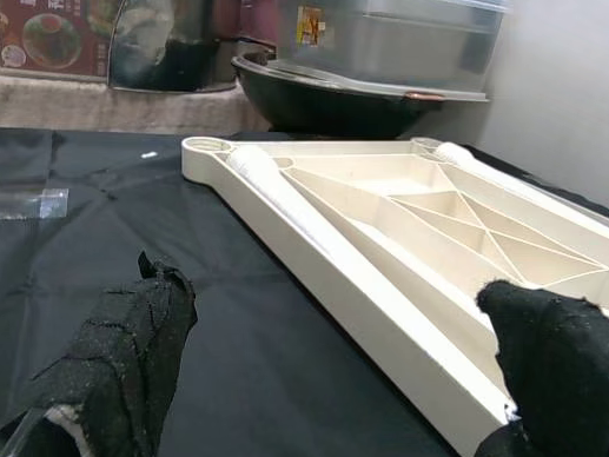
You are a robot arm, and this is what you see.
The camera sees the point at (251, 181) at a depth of 40 centimeters.
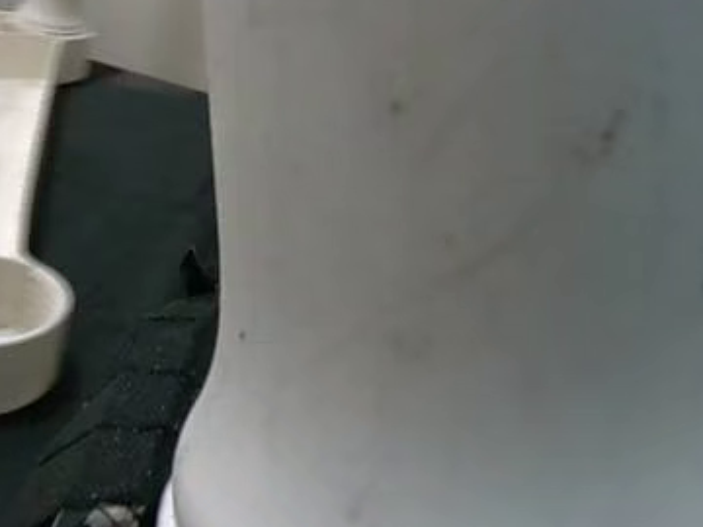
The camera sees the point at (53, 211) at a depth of 42 centimeters.
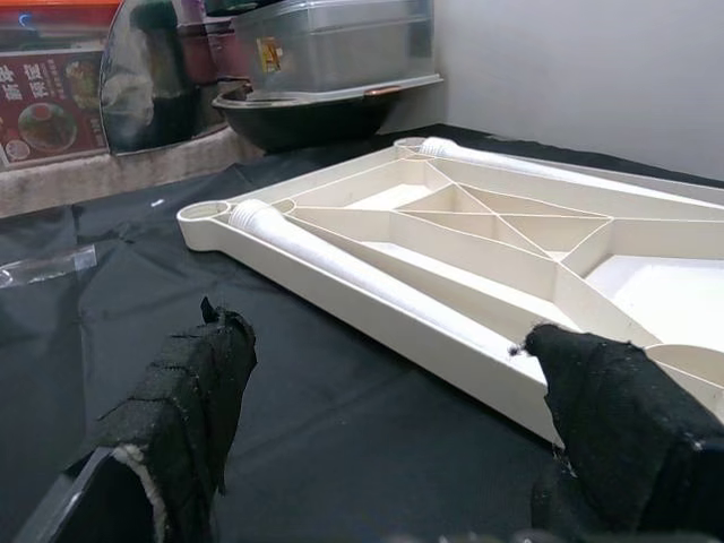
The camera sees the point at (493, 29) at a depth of 69 centimeters.
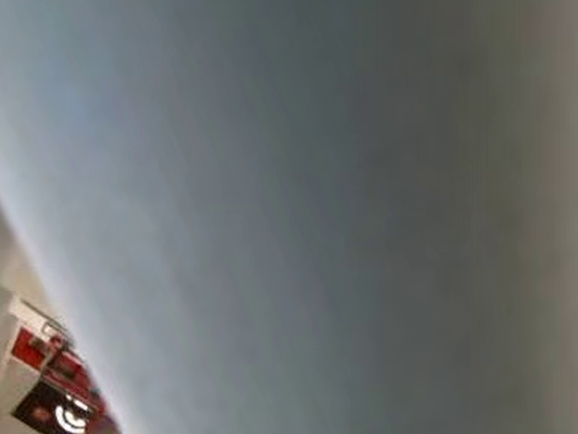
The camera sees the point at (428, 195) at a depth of 4 centimeters.
